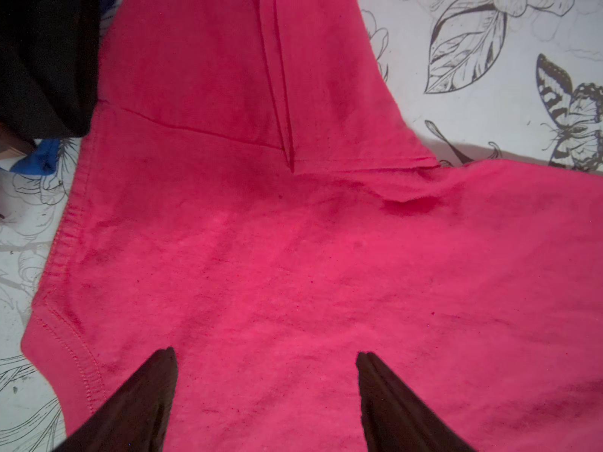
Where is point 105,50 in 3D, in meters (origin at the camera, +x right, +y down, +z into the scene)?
(-0.107, -0.090, 0.124)

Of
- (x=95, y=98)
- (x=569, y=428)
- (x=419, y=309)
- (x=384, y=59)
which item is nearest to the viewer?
(x=95, y=98)

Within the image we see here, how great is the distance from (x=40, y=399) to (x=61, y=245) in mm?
94

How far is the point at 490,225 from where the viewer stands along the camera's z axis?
185 millimetres

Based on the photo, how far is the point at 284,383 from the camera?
16.9cm

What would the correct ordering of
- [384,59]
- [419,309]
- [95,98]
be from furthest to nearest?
[419,309]
[384,59]
[95,98]

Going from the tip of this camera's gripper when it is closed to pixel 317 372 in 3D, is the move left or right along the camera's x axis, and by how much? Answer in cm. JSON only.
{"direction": "right", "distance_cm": 2.2}

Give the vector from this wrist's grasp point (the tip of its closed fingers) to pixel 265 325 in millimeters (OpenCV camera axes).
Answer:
(-11, 11, 67)

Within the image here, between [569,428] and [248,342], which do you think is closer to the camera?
[248,342]

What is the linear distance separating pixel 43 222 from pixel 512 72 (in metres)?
0.302

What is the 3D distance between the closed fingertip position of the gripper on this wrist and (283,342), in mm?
74

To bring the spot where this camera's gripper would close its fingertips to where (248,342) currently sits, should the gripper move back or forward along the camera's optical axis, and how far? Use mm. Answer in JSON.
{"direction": "forward", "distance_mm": 65}

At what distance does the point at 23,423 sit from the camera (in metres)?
0.137

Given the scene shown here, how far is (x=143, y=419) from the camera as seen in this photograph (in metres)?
0.069

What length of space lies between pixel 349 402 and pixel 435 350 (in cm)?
6.8

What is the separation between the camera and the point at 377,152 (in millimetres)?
150

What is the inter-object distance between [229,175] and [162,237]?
0.053 metres

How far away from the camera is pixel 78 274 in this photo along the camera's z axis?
0.440 feet

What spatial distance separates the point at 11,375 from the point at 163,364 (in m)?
0.144

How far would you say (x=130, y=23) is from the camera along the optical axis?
0.127m

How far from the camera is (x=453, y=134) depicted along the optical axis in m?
0.177

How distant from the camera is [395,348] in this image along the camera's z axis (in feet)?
0.603

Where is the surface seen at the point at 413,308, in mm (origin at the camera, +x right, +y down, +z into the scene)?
(73, 52, 183)

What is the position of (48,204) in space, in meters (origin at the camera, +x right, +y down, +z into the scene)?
(-0.146, -0.011, 0.128)

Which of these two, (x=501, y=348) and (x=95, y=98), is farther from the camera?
(x=501, y=348)

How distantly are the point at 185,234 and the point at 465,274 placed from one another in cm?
18.6

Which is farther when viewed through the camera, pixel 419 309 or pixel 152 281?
pixel 419 309
